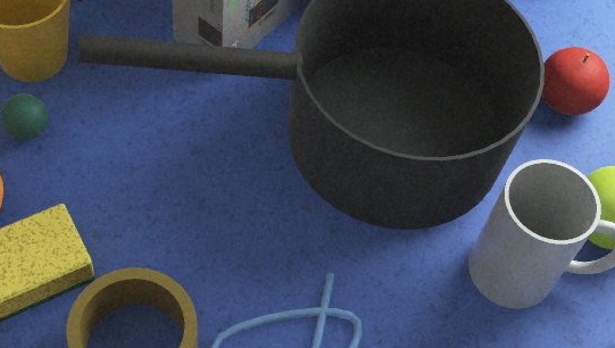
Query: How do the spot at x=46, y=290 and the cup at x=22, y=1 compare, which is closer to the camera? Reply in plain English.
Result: Closer: the spot at x=46, y=290
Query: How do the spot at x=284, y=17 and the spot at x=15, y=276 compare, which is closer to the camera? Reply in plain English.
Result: Closer: the spot at x=15, y=276
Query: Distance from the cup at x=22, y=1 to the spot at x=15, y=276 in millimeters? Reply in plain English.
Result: Roughly 271 mm in a straight line.
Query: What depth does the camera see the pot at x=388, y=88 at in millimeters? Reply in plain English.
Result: The camera is 900 mm from the pot at x=388, y=88.
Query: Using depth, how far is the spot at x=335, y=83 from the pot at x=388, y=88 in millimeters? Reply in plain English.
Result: It's about 48 mm.
